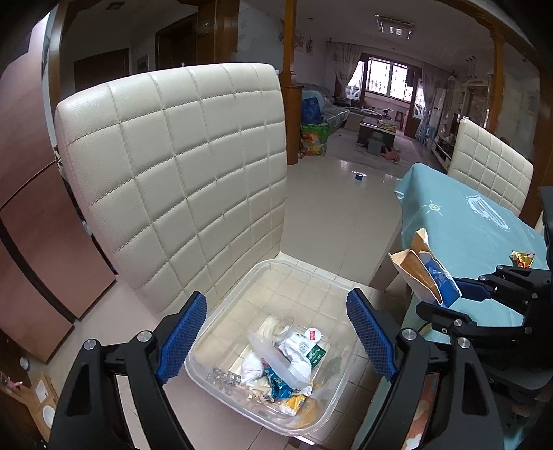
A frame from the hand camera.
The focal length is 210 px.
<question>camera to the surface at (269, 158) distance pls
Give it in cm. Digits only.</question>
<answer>39.1</answer>
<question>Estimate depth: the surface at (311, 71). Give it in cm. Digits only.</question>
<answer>362.2</answer>
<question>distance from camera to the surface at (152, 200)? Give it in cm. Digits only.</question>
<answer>22.0</answer>
